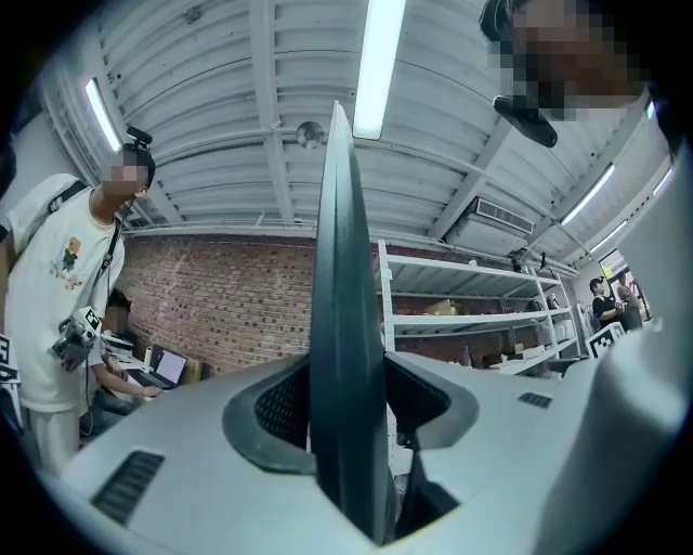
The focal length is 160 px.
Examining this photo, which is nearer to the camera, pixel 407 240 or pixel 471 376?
pixel 471 376

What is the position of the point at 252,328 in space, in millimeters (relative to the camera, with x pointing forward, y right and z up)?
(1362, -873, -498)

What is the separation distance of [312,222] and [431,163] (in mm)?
1460

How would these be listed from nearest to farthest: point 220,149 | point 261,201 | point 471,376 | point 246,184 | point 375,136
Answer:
point 471,376 < point 375,136 < point 220,149 < point 246,184 < point 261,201

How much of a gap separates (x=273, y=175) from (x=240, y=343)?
1.615 metres

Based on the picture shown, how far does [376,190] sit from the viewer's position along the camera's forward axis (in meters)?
1.695

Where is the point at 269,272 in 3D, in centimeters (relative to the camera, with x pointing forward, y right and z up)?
(164.1, -82.3, 3.3)

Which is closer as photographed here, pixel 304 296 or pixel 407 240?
pixel 304 296

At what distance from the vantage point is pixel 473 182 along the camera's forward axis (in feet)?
4.282

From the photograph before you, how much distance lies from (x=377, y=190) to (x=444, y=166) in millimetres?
770

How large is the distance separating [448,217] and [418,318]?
1.534 m

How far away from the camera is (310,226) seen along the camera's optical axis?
1.815 meters

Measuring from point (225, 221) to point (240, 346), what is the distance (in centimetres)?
157.0

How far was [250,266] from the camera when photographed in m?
1.655

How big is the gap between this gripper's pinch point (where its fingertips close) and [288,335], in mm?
1459

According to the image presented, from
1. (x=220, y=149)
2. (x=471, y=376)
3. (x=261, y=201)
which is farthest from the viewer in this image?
(x=261, y=201)

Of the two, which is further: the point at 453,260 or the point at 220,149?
the point at 453,260

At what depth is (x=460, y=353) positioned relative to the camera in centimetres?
141.4

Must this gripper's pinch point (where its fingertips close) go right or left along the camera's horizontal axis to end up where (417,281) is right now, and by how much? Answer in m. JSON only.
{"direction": "right", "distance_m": 0.622}

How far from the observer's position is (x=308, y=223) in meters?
1.845

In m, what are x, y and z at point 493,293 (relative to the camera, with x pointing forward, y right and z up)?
(1.620, 1.827, -0.218)

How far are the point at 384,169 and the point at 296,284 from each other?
4.875 feet

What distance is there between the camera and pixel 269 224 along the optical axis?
1.784 m

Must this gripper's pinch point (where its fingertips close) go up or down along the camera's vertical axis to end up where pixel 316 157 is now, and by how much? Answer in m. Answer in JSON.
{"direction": "up", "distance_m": 1.210}

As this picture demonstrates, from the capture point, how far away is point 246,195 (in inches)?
68.40

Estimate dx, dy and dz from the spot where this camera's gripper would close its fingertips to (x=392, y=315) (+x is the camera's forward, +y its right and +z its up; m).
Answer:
(0.781, 0.254, -0.176)

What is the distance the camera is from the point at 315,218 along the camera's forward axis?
2088 millimetres
